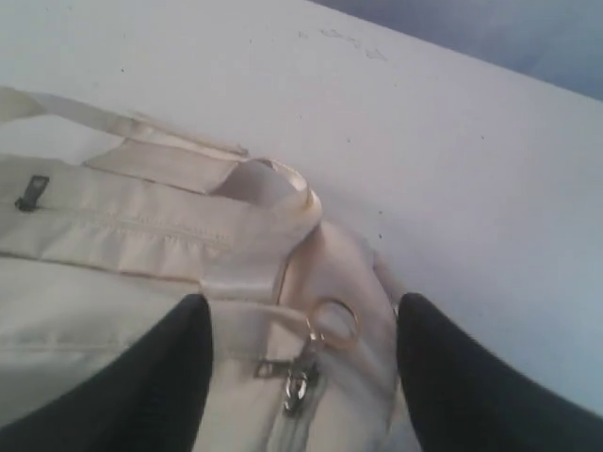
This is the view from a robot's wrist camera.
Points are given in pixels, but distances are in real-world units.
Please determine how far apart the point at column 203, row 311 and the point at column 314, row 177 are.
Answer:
About 12.2 inches, straight-line.
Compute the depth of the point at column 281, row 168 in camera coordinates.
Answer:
Looks like 15.4 inches.
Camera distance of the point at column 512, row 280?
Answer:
That's 15.6 inches.
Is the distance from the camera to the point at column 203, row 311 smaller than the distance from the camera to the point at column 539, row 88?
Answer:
yes
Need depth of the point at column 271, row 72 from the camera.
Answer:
Maybe 17.2 inches.
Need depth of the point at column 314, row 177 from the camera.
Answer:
Looks like 16.2 inches.
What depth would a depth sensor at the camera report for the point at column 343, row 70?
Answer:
17.3 inches.
